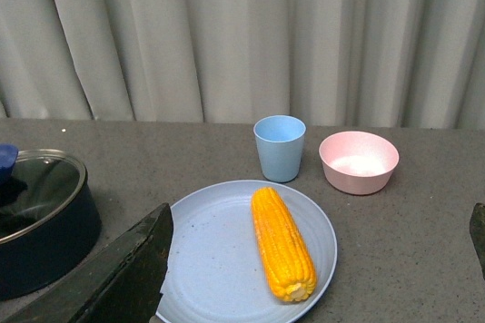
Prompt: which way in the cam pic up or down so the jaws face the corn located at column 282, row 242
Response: down

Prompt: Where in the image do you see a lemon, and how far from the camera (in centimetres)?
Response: not in frame

